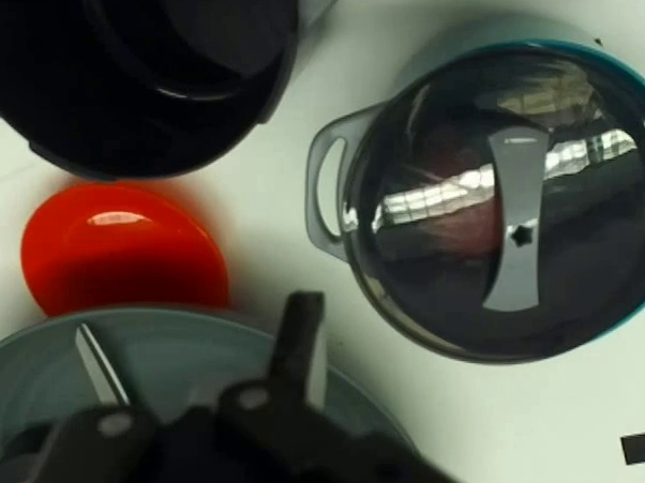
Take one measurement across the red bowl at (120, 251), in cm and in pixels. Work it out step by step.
Actual span ≈ 8.9 cm
Edges: (19, 251), (216, 243)
Apparent span = √((216 − 19)² + (251 − 243)²) = 197 px
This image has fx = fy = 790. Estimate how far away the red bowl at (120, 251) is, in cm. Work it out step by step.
Depth = focal length × actual span ÷ apparent span = 790 × 8.9 ÷ 197 = 35.7 cm
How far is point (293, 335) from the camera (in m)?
0.14
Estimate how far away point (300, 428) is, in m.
0.11
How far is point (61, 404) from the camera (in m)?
0.38
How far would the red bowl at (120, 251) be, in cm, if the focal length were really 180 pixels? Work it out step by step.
Depth = focal length × actual span ÷ apparent span = 180 × 8.9 ÷ 197 = 8.1 cm
